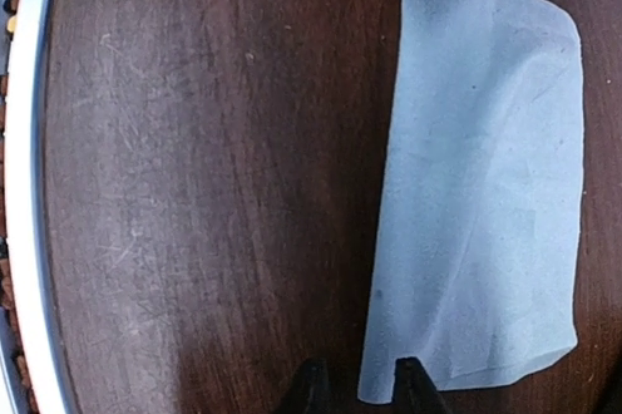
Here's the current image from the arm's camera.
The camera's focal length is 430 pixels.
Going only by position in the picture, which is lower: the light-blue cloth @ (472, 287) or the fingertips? The fingertips
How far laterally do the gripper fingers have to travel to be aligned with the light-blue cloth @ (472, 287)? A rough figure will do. Right 0.03 m
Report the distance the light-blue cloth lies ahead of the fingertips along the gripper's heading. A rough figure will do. ~0.03 m
